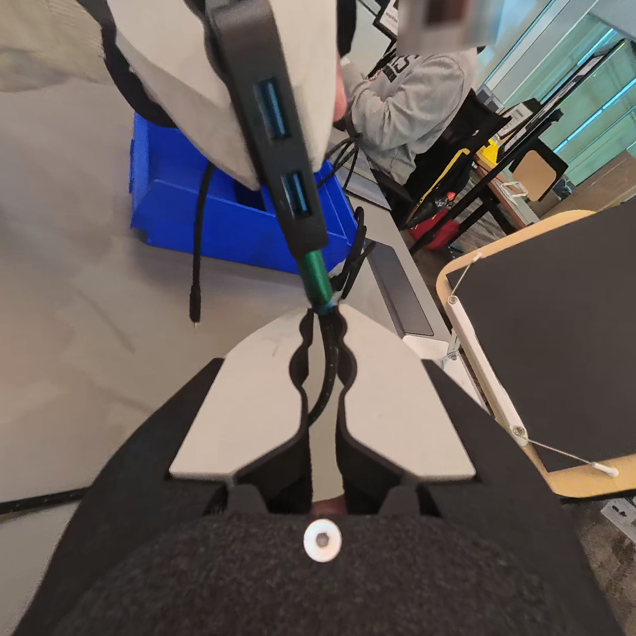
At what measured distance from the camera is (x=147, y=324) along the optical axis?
323mm

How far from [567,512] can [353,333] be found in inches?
93.49

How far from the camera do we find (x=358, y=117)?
107.5 centimetres

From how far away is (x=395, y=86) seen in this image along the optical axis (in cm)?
105.6

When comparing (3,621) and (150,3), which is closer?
(150,3)

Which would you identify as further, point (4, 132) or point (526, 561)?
point (4, 132)

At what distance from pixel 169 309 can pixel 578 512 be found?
8.109 ft

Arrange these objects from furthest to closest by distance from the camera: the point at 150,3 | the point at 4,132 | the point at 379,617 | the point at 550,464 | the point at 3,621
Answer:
the point at 4,132 → the point at 550,464 → the point at 3,621 → the point at 150,3 → the point at 379,617

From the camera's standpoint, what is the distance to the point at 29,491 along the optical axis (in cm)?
21.1

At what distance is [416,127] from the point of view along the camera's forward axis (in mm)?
1047

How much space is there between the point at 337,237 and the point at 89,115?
0.392 meters

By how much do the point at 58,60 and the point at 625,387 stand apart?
577 mm

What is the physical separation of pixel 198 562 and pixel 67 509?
0.836ft

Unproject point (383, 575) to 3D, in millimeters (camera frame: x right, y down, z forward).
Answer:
(10, 39, 43)

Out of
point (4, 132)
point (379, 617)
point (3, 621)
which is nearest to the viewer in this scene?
point (379, 617)

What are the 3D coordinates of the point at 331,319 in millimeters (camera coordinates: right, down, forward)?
(6, 1, 124)

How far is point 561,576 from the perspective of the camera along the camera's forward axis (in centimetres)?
4.6

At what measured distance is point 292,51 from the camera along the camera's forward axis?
0.093 m

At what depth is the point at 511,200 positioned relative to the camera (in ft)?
7.599

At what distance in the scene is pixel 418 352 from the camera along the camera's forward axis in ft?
1.818

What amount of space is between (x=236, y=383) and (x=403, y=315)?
55.4 centimetres

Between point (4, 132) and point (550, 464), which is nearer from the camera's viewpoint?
point (550, 464)

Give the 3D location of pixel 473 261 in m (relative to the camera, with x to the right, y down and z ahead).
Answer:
(0.235, -0.084, 0.453)
